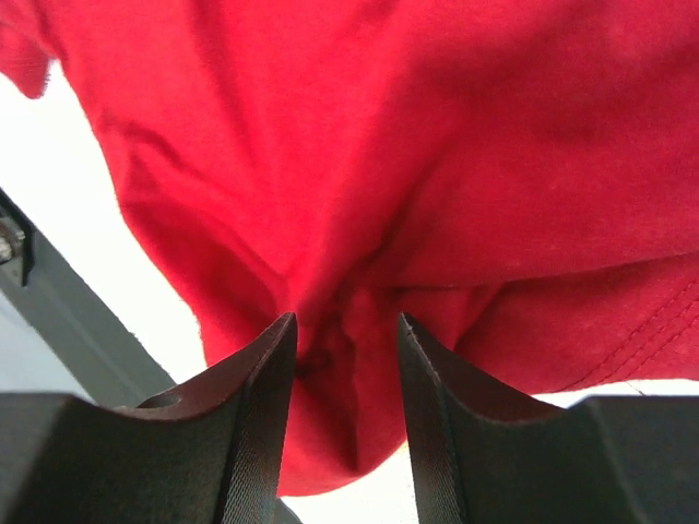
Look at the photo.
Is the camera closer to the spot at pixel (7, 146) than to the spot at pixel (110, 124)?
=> nope
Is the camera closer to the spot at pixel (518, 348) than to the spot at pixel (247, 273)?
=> yep
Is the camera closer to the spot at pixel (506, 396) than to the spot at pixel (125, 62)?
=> yep
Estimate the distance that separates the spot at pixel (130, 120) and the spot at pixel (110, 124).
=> around 1.6 cm
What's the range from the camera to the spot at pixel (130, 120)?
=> around 21.0 cm
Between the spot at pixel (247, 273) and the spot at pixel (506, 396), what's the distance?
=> around 14.4 cm
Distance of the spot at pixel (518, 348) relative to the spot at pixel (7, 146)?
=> around 35.6 cm
